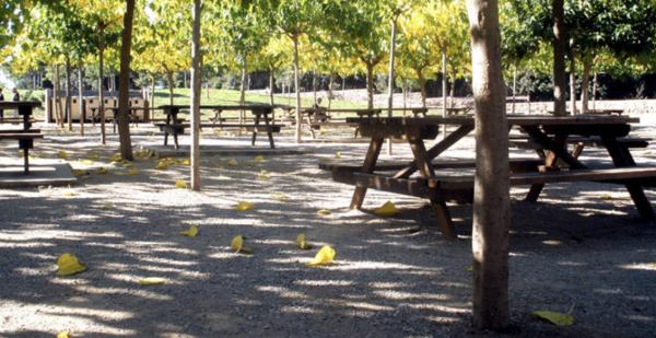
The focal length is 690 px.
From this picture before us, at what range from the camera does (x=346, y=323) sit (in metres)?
3.43

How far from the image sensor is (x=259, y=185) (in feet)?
29.6

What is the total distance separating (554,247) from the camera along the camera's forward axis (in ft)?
17.7

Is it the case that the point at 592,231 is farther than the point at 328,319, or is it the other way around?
the point at 592,231

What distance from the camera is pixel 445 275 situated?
4.44 meters

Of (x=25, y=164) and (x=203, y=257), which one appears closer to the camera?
(x=203, y=257)

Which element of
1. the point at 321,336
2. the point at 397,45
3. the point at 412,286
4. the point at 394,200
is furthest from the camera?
the point at 397,45

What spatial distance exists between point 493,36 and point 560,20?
8640 mm

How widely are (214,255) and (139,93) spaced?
108ft

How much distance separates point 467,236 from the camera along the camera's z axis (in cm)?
578

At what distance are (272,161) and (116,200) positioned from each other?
518 cm

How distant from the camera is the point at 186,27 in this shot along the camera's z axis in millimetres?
19531

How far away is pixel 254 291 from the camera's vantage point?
158 inches

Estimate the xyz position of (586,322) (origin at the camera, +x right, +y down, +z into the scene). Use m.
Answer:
(1.30, 0.77, 3.47)

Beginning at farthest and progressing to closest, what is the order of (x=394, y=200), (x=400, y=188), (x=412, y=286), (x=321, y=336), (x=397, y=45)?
(x=397, y=45) > (x=394, y=200) > (x=400, y=188) > (x=412, y=286) > (x=321, y=336)

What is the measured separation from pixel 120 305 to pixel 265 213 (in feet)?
10.2

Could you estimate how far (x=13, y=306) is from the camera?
12.1 ft

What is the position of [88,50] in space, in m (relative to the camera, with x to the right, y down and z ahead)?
(-5.47, -2.69, 15.72)

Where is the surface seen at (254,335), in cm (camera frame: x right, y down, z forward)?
(-35, 78, 325)

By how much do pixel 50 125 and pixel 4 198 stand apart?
76.9 ft

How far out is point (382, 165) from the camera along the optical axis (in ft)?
24.0

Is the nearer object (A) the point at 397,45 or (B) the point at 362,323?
(B) the point at 362,323

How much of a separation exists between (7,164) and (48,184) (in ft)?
9.17
